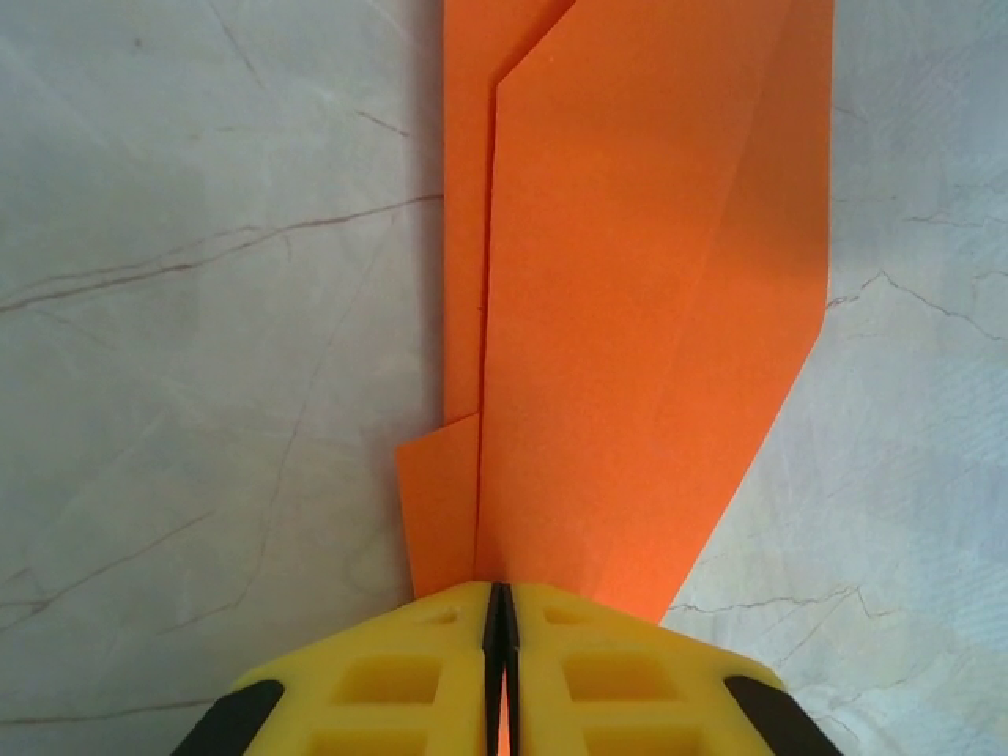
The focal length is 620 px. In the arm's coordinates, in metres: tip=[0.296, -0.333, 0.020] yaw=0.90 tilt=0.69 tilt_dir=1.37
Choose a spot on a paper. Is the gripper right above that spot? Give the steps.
Paper: pixel (648, 300)
Where the gripper would land: (490, 607)
Offset right in the image ≈ 0.030 m
Offset up in the image ≈ 0.046 m
Image right, in the arm's axes = (cos(yaw), sin(yaw)) = (cos(0.90), sin(0.90)) = (0.622, 0.783)
Image up, in the arm's axes = (-sin(yaw), cos(yaw)) = (-0.783, 0.622)
Move = offset right · image right + offset up · image up = 0.030 · (0.622, 0.783) + 0.046 · (-0.783, 0.622) = (-0.017, 0.052) m
New position = tip + move = (0.296, -0.333) + (-0.017, 0.052) = (0.279, -0.281) m
Distance to move = √((-0.017)² + 0.052²) = 0.055 m
Lined up (within 0.02 m)? 0.055 ≥ 0.02, so no
